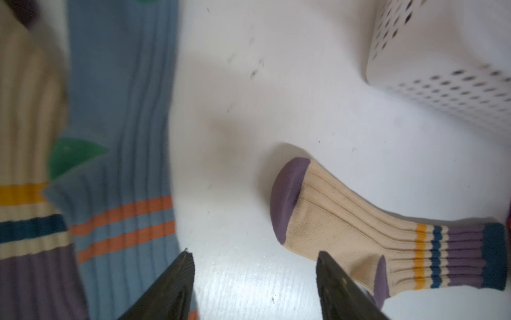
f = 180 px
<question>pointing at the blue-grey sock at (121, 111): required horizontal and vertical move</question>
<answer>left by 10.4 centimeters and up by 5.6 centimeters</answer>
<question>Along the approach direction, how far must the gripper still advance to reach the blue-grey sock at (121, 111)?</question>
<answer>7.7 centimeters</answer>
